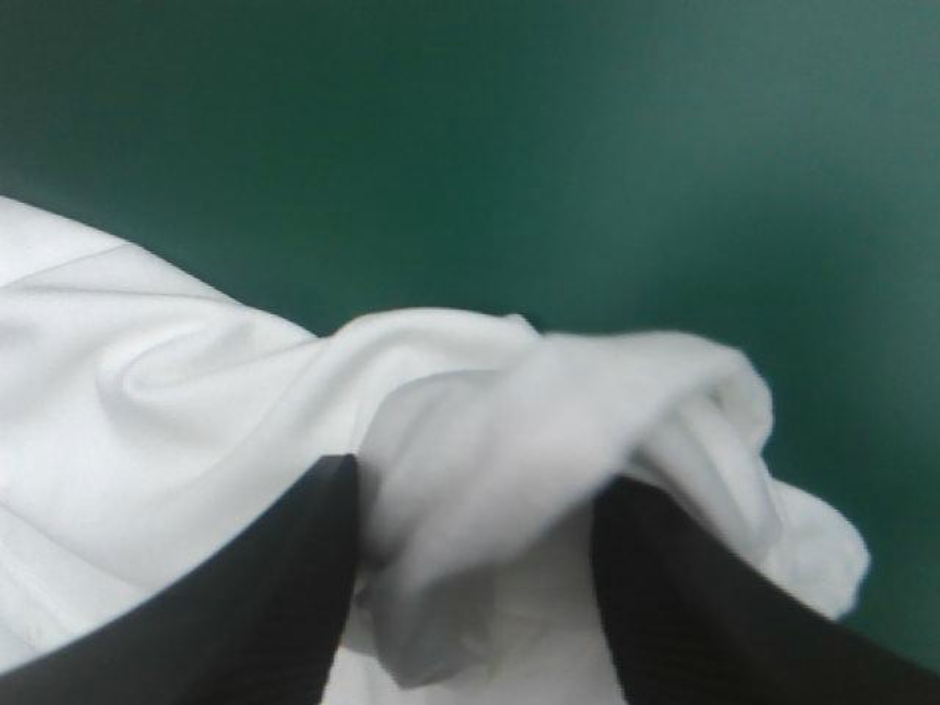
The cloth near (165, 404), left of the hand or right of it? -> left
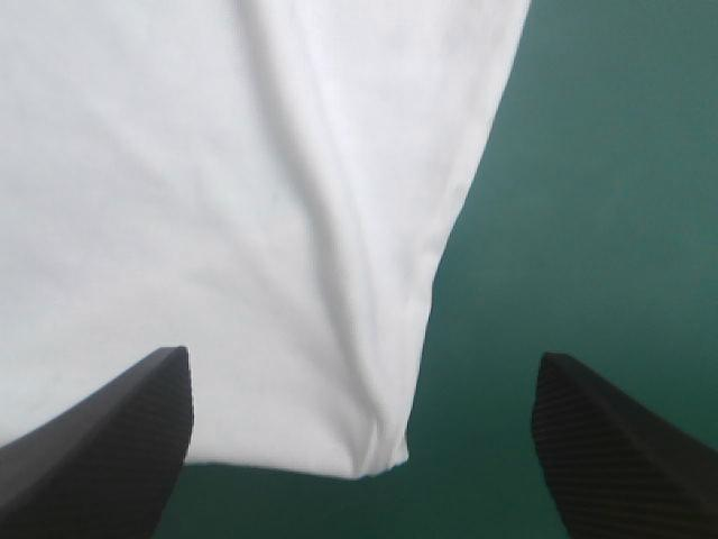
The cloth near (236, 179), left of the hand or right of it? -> left
